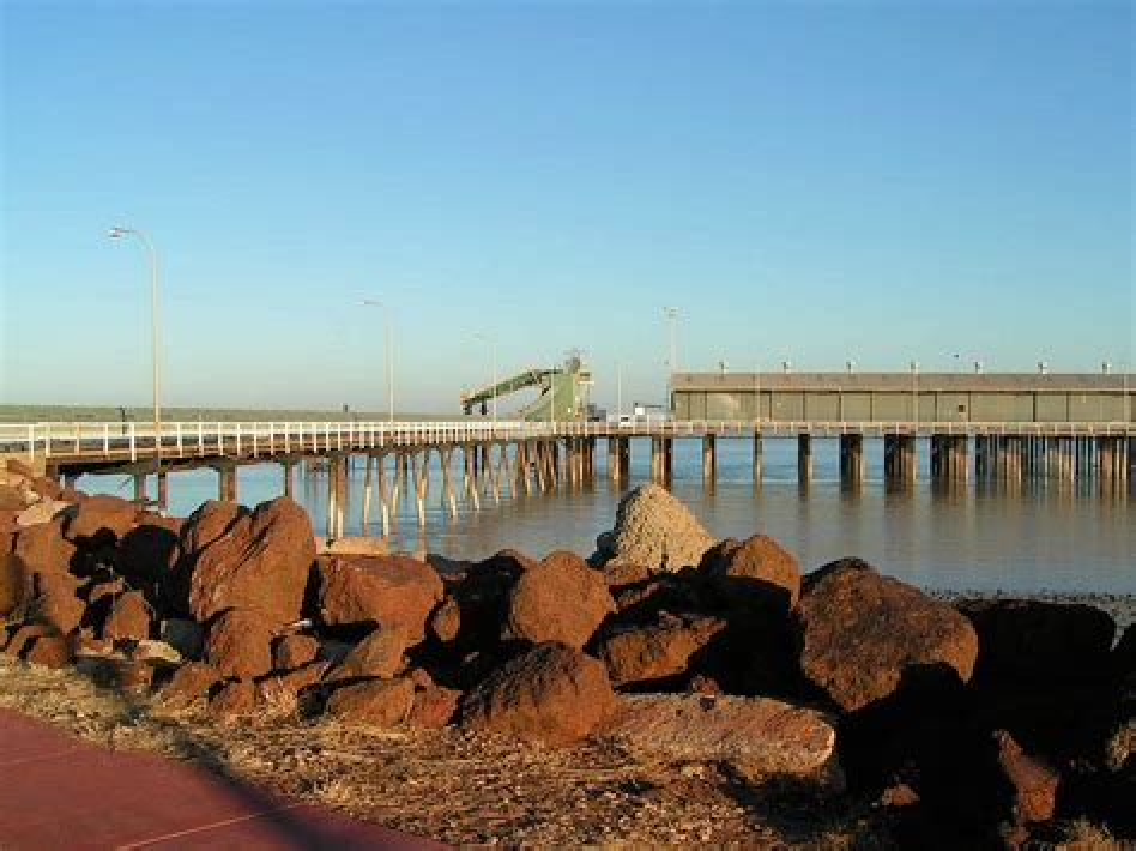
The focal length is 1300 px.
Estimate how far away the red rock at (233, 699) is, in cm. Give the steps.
Edges: (209, 703), (256, 702)
True span: about 28.9 cm
Span in the image = sqrt((256 - 209)^2 + (703 - 702)^2) = 47 px
Depth = focal length * true span / span in the image = 1300 * 28.9 / 47 = 799.4 cm
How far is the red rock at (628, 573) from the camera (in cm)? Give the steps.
Edges: (603, 573), (653, 573)
True span: about 40.7 cm
Span in the image = 653 - 603 = 50 px
Depth = focal length * true span / span in the image = 1300 * 40.7 / 50 = 1058.2 cm
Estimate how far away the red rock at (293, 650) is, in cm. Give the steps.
Edges: (272, 652), (318, 652)
True span: about 31.1 cm
Span in the image = 318 - 272 = 46 px
Depth = focal length * true span / span in the image = 1300 * 31.1 / 46 = 878.9 cm
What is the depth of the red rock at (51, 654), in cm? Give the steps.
Edges: (24, 654), (73, 654)
True span: about 36.9 cm
Span in the image = 73 - 24 = 49 px
Depth = focal length * true span / span in the image = 1300 * 36.9 / 49 = 979.0 cm
